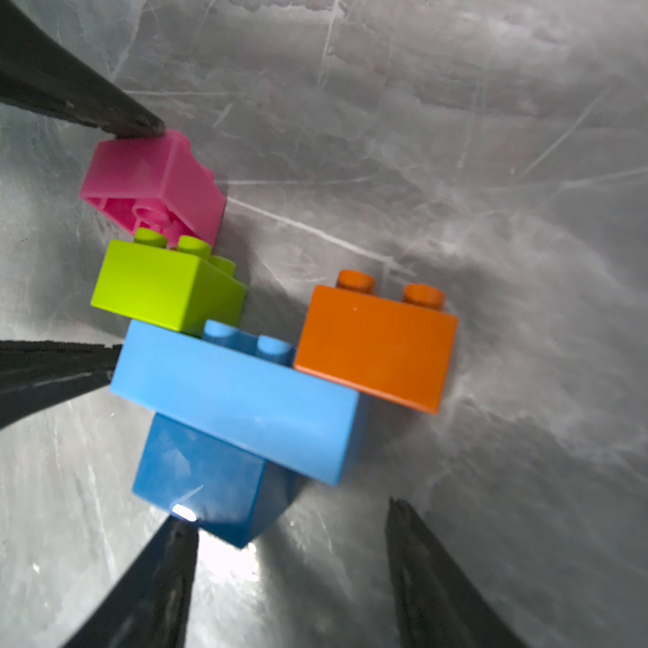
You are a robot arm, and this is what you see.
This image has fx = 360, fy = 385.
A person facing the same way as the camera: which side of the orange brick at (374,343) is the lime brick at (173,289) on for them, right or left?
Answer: Left
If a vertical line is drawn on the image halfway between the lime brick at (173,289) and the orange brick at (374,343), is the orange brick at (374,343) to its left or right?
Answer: Right
